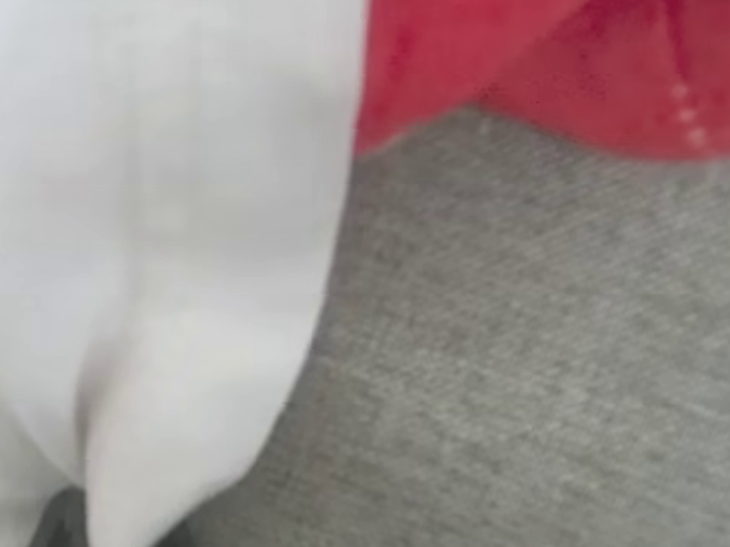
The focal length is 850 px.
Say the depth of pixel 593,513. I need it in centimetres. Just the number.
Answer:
9.3
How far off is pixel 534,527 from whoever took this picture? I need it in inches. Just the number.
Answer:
3.6
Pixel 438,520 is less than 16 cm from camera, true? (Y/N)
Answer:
Y
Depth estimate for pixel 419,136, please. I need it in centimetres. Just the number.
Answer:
9.6
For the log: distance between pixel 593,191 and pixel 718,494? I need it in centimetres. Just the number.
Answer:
3.2
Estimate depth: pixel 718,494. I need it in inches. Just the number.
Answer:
3.8
